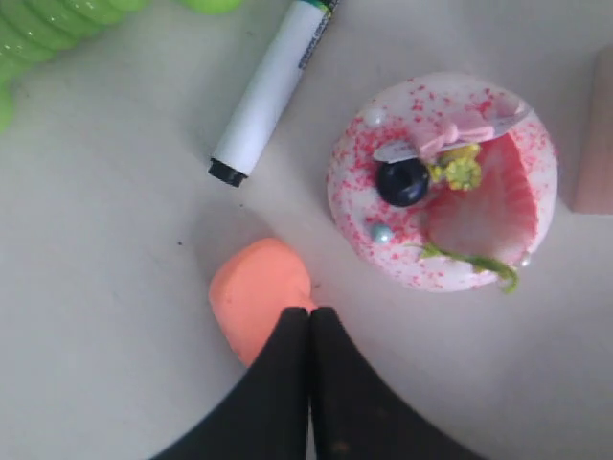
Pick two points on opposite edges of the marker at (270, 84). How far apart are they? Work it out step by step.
Physical size ≈ 1.5 cm
Edge pixels: (254, 76), (290, 95)
Size in the image = √((290 − 254)² + (95 − 76)²) = 41 px
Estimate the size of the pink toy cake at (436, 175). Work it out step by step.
Physical size ≈ 6.4 cm
Edge pixels: (350, 125), (542, 238)
Size in the image = √((542 − 350)² + (238 − 125)²) = 223 px
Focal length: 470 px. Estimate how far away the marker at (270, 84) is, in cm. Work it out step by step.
Distance from the camera = focal length × physical size ÷ size in the image = 470 × 1.5 ÷ 41 = 17.2 cm
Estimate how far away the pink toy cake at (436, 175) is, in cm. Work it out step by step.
Distance from the camera = focal length × physical size ÷ size in the image = 470 × 6.4 ÷ 223 = 13.5 cm
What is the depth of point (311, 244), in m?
0.177
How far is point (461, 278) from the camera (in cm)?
13.8
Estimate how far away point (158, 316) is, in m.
0.181
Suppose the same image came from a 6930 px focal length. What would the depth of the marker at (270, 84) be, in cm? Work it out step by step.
Distance from the camera = focal length × physical size ÷ size in the image = 6930 × 1.5 ÷ 41 = 253.5 cm
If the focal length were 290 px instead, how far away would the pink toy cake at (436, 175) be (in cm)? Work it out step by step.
Distance from the camera = focal length × physical size ÷ size in the image = 290 × 6.4 ÷ 223 = 8.3 cm
